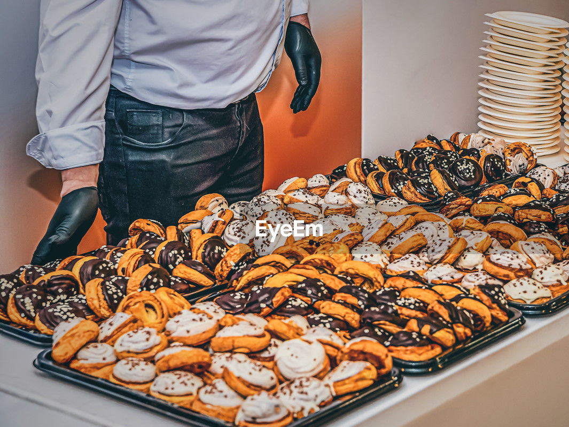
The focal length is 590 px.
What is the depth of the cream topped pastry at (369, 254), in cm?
122.9
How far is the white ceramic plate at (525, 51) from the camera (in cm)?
236.7
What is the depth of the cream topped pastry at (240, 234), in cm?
134.5
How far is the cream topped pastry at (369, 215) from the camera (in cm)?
150.2
